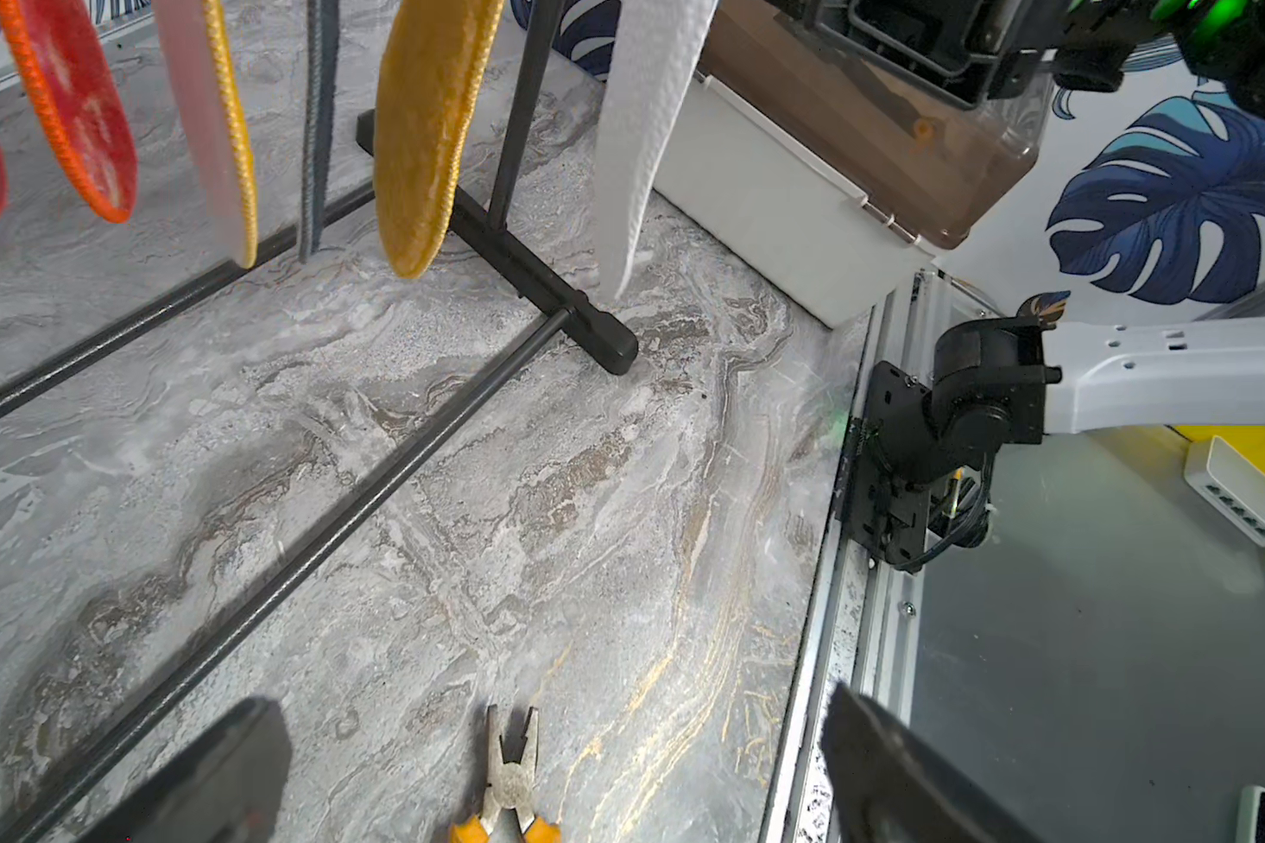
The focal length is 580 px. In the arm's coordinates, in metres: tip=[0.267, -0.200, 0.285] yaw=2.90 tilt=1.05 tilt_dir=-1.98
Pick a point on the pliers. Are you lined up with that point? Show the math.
Pliers: at (506, 774)
Spot straight below the gripper: (420, 769)
Error right in the image ≈ 0.045 m
Error up in the image ≈ -0.002 m
Image right, in the arm's axes = (cos(yaw), sin(yaw)) = (cos(2.90), sin(2.90)) = (-0.971, 0.239)
Image up, in the arm's axes = (-sin(yaw), cos(yaw)) = (-0.239, -0.971)
Move = error right × image right + error up × image up = 0.045 × (-0.971, 0.239) + (-0.002) × (-0.239, -0.971) = (-0.043, 0.013) m
Goal = tip + move = (0.267, -0.200) + (-0.043, 0.013) = (0.224, -0.187) m
Length of the move = √((-0.043)² + 0.013²) = 0.045 m
Lined up (within 0.02 m)? 0.045 ≥ 0.02, so no
